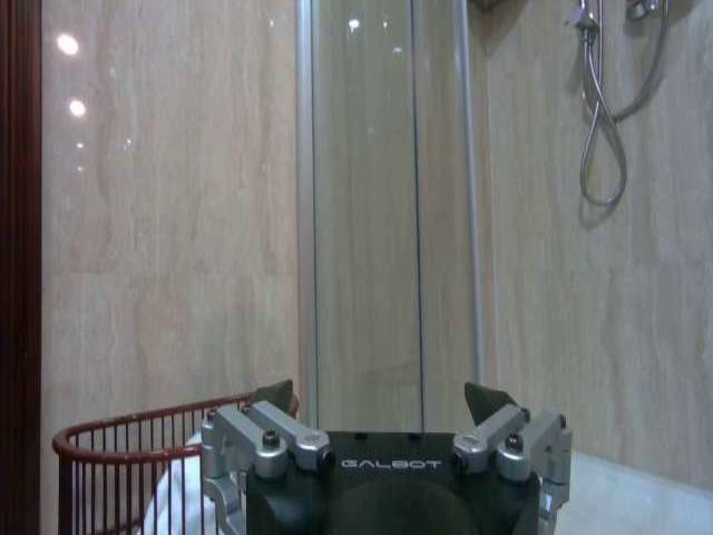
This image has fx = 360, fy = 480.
Query: How far is pixel (497, 339) from where the picture was taken, in millimetres?
Result: 1349
Query: Of pixel (631, 360) and pixel (25, 460), which has the smaller depth?
Result: pixel (25, 460)
Query: What's the range from the camera to pixel (527, 143), in millimetres?
Result: 1346
